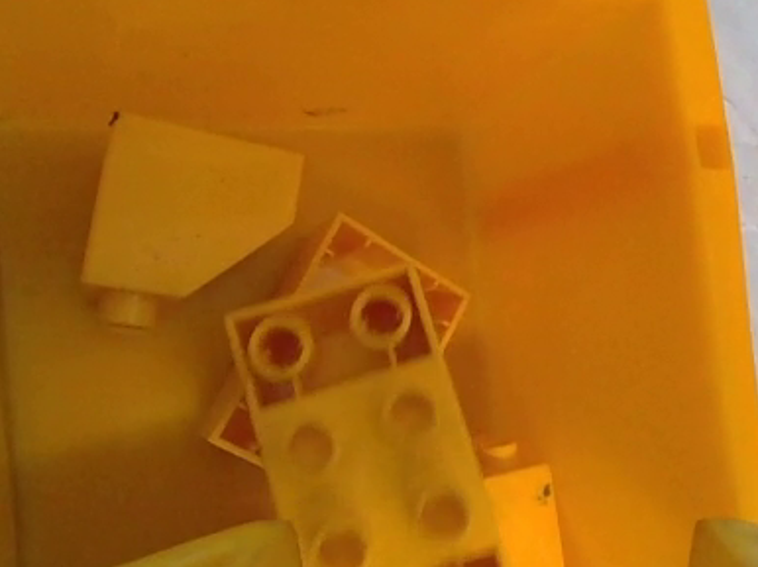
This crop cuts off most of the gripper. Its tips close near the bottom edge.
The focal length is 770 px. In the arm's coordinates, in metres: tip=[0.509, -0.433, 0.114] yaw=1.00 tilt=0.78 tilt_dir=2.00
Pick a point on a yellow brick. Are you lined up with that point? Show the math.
Yellow brick: pixel (372, 485)
Spot straight below the gripper: (391, 526)
Offset right in the picture: about -0.003 m
Offset up in the picture: about 0.006 m
Picture right, in the arm's axes = (cos(yaw), sin(yaw)) = (cos(1.00), sin(1.00)) = (0.540, 0.841)
Picture up, in the arm's axes = (-sin(yaw), cos(yaw)) = (-0.841, 0.540)
Move = offset right * picture right + offset up * picture up = -0.003 * (0.540, 0.841) + 0.006 * (-0.841, 0.540) = (-0.007, 0.001) m
Target = tip + move = (0.509, -0.433) + (-0.007, 0.001) = (0.502, -0.432) m
Distance to move = sqrt((-0.007)^2 + 0.001^2) = 0.007 m
Lined up (within 0.02 m)? 0.007 < 0.02, so yes
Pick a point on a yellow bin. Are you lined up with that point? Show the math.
Yellow bin: pixel (705, 93)
Spot straight below the gripper: (391, 526)
Offset right in the picture: about 0.039 m
Offset up in the picture: about 0.068 m
Picture right, in the arm's axes = (cos(yaw), sin(yaw)) = (cos(1.00), sin(1.00)) = (0.540, 0.841)
Picture up, in the arm's axes = (-sin(yaw), cos(yaw)) = (-0.841, 0.540)
Move = offset right * picture right + offset up * picture up = 0.039 * (0.540, 0.841) + 0.068 * (-0.841, 0.540) = (-0.036, 0.070) m
Target = tip + move = (0.509, -0.433) + (-0.036, 0.070) = (0.473, -0.363) m
Distance to move = sqrt((-0.036)^2 + 0.070^2) = 0.079 m
Lined up (within 0.02 m)? 0.079 >= 0.02, so no
